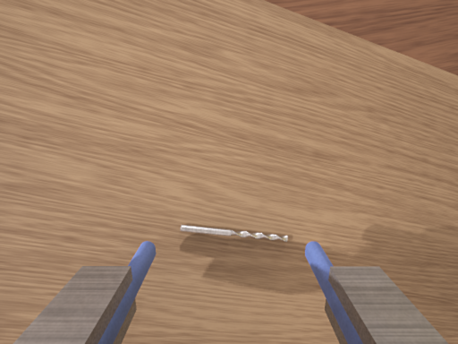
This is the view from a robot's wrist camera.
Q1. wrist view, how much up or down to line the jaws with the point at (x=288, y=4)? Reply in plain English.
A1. The up/down move of the end effector in its own frame that lines it up with the point at (x=288, y=4) is 0.12 meters up.

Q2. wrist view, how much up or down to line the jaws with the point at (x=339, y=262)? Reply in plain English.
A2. The up/down move of the end effector in its own frame that lines it up with the point at (x=339, y=262) is 0.03 meters down.

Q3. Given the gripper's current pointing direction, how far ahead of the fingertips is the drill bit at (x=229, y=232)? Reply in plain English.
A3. Moving straight along its axis, the tool tip reaches the level of the drill bit at (x=229, y=232) after 0.02 meters.

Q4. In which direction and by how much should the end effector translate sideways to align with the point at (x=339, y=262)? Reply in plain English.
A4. Laterally, the point at (x=339, y=262) lies away from the gripper tips by 0.06 meters right.

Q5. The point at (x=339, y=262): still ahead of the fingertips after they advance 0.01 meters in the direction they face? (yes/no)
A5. Yes.

